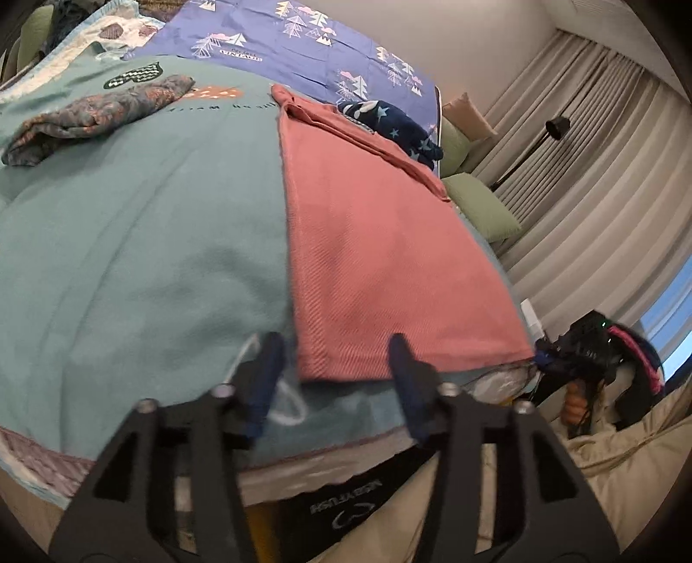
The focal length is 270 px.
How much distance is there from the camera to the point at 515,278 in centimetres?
126.7

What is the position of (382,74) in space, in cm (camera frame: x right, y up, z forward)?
(25.3, 103.4, 108.4)

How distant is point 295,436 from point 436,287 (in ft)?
0.549

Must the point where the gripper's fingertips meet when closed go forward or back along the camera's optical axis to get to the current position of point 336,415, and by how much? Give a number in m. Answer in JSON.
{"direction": "back", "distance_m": 0.020}

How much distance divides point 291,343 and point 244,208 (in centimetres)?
9.0

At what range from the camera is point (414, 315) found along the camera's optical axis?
0.577ft

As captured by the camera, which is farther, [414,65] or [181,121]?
[414,65]

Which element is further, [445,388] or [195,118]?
[195,118]

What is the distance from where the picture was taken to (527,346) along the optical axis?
0.286 m

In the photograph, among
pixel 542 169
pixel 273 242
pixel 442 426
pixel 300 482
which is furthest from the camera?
pixel 542 169

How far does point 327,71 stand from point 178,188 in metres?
1.089

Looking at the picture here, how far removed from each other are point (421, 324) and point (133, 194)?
8.35 inches

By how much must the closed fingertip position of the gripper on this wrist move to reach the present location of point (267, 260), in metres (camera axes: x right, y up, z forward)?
(-0.036, 0.042, 0.011)

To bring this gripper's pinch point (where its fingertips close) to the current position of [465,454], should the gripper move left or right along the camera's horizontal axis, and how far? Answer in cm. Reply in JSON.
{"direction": "right", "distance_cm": 3.3}

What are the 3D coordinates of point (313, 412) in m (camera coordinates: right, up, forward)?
(-0.009, -0.061, 0.106)

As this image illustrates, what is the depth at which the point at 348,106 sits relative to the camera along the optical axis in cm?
75.1

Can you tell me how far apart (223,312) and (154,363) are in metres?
0.040

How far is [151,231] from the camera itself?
118 millimetres

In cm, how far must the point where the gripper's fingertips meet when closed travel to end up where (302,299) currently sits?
2.7

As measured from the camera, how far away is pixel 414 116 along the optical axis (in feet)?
3.928

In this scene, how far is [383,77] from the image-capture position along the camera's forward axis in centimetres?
108.5

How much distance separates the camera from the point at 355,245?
0.597 feet

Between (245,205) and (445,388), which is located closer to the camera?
(445,388)

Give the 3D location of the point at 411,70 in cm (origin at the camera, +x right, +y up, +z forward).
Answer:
(46.1, 120.7, 120.0)

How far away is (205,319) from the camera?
0.106 meters

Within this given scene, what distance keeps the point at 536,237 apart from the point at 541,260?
0.139 meters

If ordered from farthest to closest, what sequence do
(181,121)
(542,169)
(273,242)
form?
(542,169) → (181,121) → (273,242)
